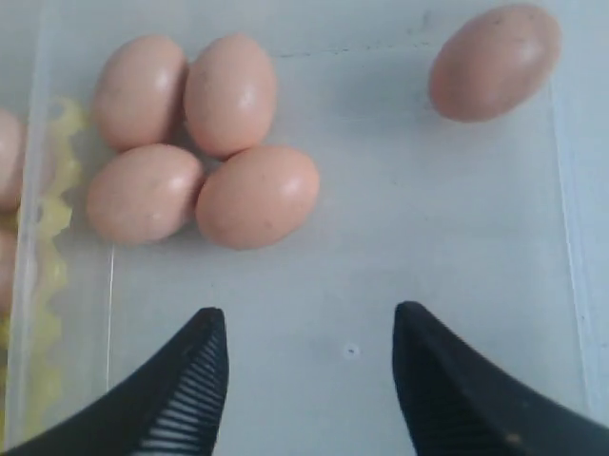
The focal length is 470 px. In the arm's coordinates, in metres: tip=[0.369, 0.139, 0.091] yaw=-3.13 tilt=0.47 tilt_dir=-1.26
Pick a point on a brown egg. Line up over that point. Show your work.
Brown egg: pixel (498, 61)
Spot straight below the gripper: (334, 299)
Error right in the image ≈ 0.066 m
Error up in the image ≈ 0.101 m
Image right, in the arm's axes = (cos(yaw), sin(yaw)) = (cos(-3.13), sin(-3.13)) = (-1.000, -0.012)
Image up, in the arm's axes = (-sin(yaw), cos(yaw)) = (0.012, -1.000)
Move = error right × image right + error up × image up = 0.066 × (-1.000, -0.012) + 0.101 × (0.012, -1.000) = (-0.065, -0.102) m
Goal = tip + move = (0.369, 0.139) + (-0.065, -0.102) = (0.304, 0.037) m
Length of the move = √((-0.065)² + (-0.102)²) = 0.121 m
Lined up before the move (within 0.02 m)? 0.121 ≥ 0.02, so no
